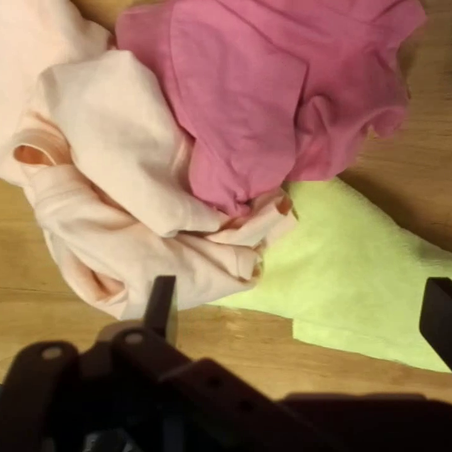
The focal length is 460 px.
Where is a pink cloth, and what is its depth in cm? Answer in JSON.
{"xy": [113, 211], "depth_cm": 25.7}
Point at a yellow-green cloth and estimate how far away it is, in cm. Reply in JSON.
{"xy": [348, 267], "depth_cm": 31.9}
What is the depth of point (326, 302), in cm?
33.6
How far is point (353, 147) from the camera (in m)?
0.271
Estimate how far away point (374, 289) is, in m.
0.311
